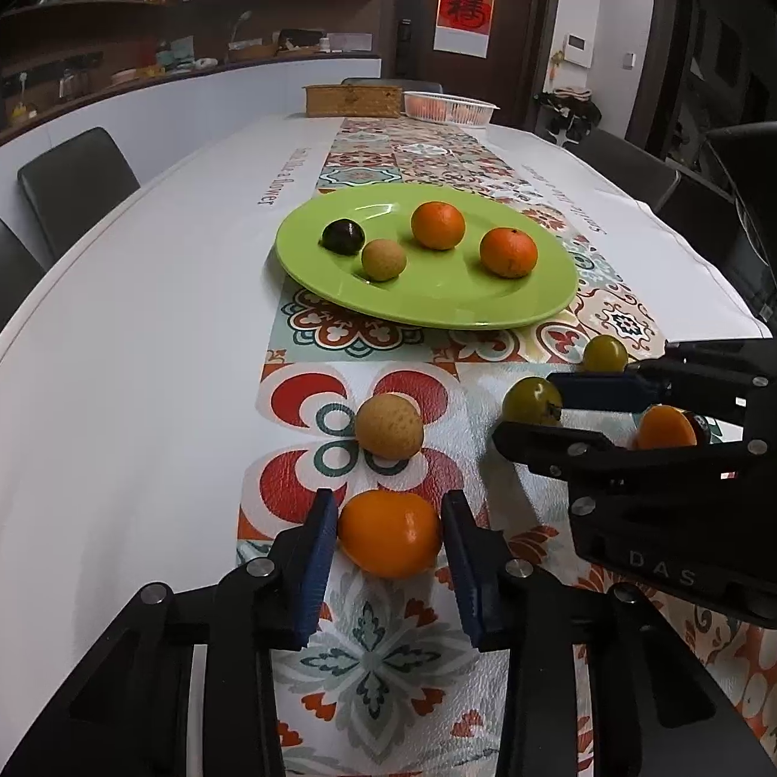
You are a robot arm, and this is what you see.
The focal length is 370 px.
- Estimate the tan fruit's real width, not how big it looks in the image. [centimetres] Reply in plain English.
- That'd be about 3 centimeters.
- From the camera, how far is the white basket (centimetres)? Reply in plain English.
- 69 centimeters or so.
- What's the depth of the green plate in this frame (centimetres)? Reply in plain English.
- Close to 21 centimeters.
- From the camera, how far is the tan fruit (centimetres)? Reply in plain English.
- It's about 14 centimeters away.
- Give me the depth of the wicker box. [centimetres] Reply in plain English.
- The depth is 70 centimeters.
